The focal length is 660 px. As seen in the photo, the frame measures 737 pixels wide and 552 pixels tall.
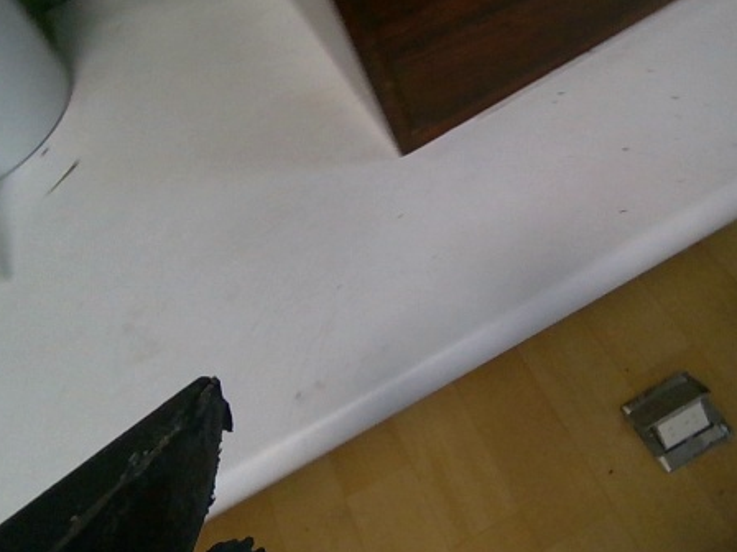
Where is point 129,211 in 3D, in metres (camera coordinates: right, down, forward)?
(-0.147, -0.040, 0.419)

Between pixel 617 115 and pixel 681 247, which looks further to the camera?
pixel 617 115

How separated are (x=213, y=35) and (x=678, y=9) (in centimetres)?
31.8

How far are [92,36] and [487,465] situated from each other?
0.745 metres

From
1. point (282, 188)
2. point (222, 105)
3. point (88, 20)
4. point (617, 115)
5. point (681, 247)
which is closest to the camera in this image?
point (681, 247)

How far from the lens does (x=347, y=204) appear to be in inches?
14.20

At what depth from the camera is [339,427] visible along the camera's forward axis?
0.984 feet

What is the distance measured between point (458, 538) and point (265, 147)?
71.0 centimetres

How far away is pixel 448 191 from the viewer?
0.342 metres

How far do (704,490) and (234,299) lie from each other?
30.67 inches

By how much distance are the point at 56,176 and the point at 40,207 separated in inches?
1.03

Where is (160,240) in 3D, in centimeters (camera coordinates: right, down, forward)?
(-12.1, -2.1, 39.5)

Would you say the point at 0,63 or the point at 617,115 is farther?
the point at 0,63

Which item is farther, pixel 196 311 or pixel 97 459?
pixel 196 311

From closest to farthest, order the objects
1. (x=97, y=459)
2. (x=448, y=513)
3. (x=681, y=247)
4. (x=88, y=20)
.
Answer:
(x=97, y=459)
(x=681, y=247)
(x=88, y=20)
(x=448, y=513)

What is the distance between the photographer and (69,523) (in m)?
0.070

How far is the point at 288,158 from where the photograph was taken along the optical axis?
1.298 ft

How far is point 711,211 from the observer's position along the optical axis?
28.8 centimetres

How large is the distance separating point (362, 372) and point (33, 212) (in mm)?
273

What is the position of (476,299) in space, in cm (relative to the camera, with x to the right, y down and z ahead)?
(5.1, 1.1, 30.5)

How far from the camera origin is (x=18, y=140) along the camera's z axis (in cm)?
47.1

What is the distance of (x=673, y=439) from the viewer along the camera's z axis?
2.917ft

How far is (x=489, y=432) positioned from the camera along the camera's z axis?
3.223 ft
